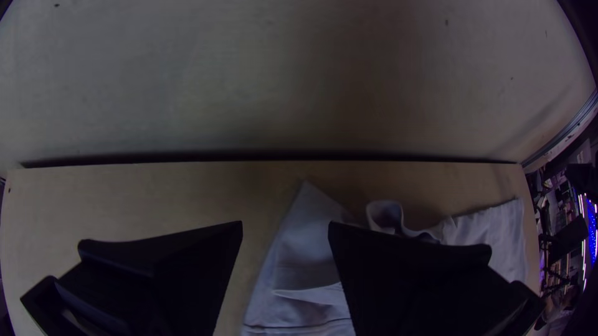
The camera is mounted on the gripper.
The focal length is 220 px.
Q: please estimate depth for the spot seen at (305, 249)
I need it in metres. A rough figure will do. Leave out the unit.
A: 0.13
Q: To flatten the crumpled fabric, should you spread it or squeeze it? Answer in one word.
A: Spread
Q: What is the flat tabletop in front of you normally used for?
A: It is normally used as a surface to put things on or work at.
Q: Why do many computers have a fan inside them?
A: The fan moves air through the computer to keep its parts from overheating.
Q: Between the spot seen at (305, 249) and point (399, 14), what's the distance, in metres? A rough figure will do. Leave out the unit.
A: 0.15
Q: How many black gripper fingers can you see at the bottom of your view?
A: I can see two black gripper fingers.
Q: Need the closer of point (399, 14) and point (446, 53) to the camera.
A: point (399, 14)
